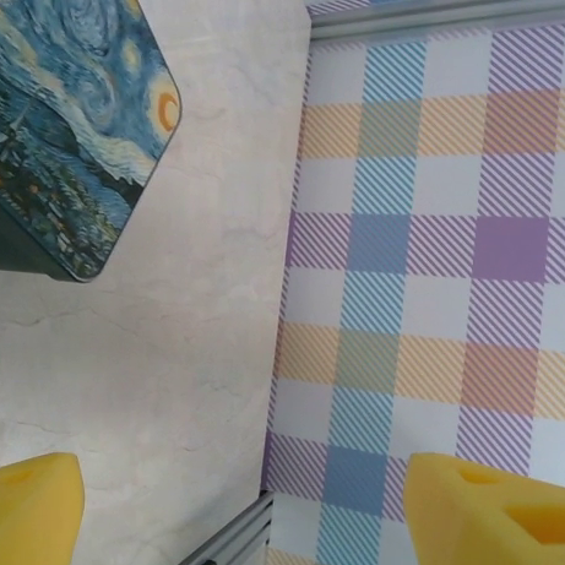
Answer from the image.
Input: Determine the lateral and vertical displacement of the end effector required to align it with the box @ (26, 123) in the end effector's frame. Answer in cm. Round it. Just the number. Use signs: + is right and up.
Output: [-8, 5]
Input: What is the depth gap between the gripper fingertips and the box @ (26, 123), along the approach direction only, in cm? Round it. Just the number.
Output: 12
